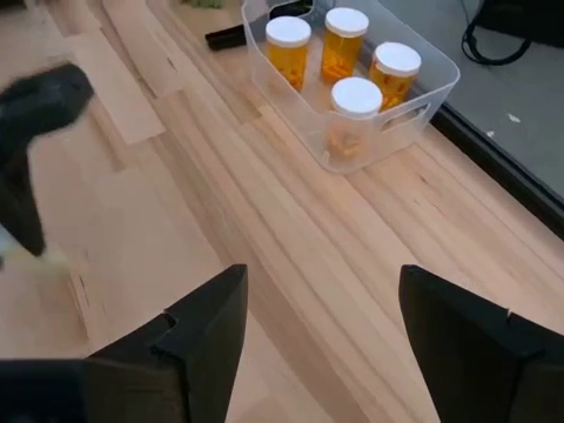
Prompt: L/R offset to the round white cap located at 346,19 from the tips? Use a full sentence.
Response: Compared with the fingertips, the round white cap located at 346,19 sits off to the side by 1.7 in right.

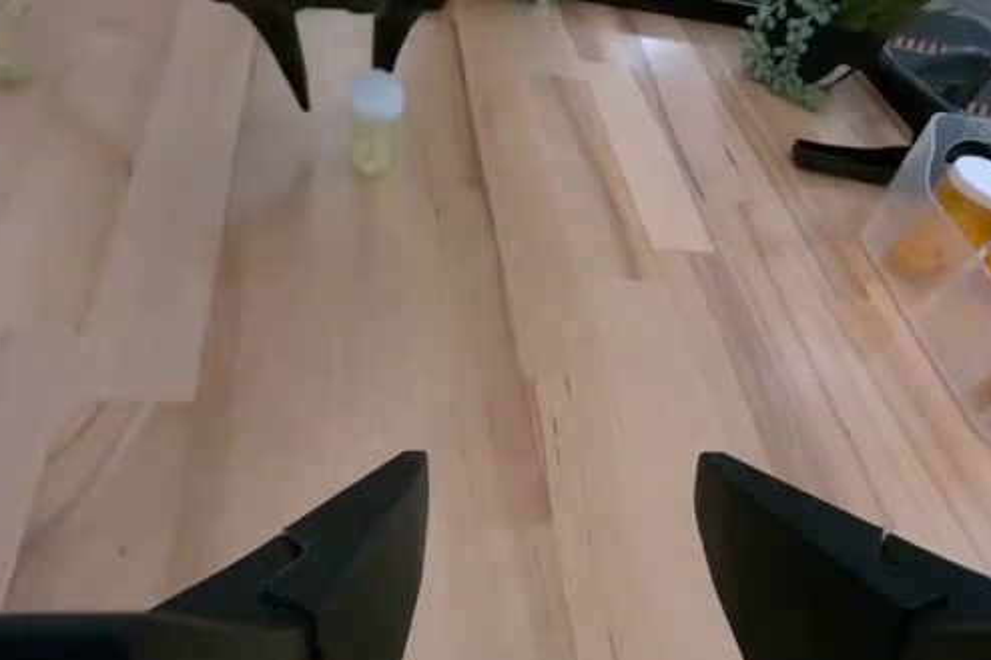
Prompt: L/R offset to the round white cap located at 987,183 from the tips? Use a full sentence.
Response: Compared with the fingertips, the round white cap located at 987,183 sits off to the side by 10.1 in right.

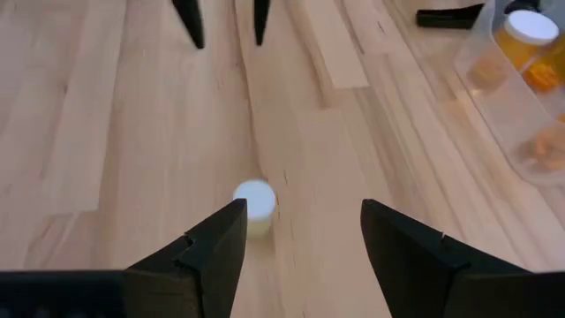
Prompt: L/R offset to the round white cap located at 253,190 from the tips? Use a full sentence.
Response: Compared with the fingertips, the round white cap located at 253,190 sits off to the side by 1.2 in left.

